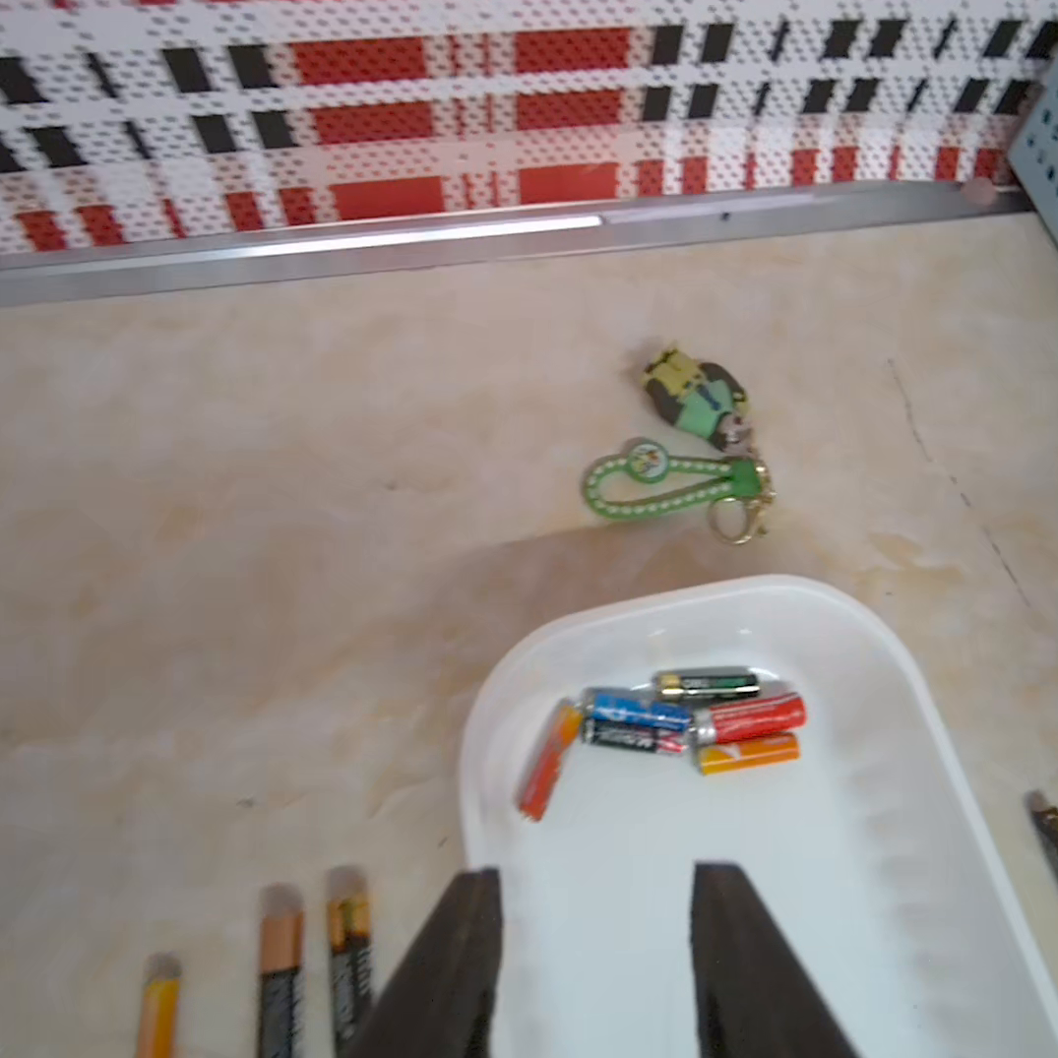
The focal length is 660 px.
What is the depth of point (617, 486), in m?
0.33
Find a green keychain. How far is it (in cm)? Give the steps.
Location: (736, 480)
Endpoints: (589, 469), (769, 505)
Size in the image = √((769 - 589)² + (505 - 469)²) = 184 px
Physical size ≈ 9.2 cm
Distance = focal length · physical size / size in the image = 660 · 9.2 / 184 = 33.0 cm
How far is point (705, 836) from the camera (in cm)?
26.9
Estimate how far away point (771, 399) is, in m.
0.37
